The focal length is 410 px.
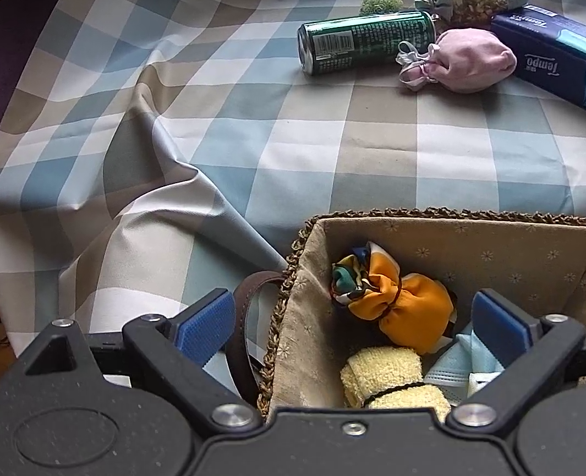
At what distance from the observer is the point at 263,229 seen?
0.309m

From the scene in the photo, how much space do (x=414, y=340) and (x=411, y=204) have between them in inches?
3.91

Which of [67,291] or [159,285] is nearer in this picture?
[159,285]

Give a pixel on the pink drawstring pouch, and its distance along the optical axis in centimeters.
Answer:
(467, 60), 32.6 centimeters

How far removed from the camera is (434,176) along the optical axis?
29.9cm

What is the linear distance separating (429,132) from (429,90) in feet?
0.236

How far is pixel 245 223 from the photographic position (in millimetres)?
295

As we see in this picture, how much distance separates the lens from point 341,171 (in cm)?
31.6

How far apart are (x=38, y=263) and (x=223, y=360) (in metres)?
0.269

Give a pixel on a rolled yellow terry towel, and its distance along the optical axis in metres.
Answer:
(390, 382), 0.240 metres

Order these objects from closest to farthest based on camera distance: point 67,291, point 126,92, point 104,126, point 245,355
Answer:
point 245,355
point 67,291
point 104,126
point 126,92

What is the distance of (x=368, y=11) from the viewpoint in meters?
0.426

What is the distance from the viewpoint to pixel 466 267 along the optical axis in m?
0.275

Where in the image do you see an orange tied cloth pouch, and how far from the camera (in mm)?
(401,308), 261 mm

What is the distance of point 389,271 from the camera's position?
0.269 meters

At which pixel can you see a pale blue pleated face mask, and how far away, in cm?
[454,368], 26.0 cm

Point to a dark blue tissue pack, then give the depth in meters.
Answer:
(567, 60), 0.308 meters

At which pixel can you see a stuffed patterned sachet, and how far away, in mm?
(473, 0), 361 mm

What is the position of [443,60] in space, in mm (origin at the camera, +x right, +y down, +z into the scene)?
(139, -168, 342)

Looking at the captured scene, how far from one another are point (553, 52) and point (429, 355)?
31.5cm

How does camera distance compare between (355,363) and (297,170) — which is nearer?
(355,363)

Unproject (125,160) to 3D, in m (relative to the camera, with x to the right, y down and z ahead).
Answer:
(-0.149, -0.064, 0.336)

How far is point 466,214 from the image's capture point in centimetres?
25.9
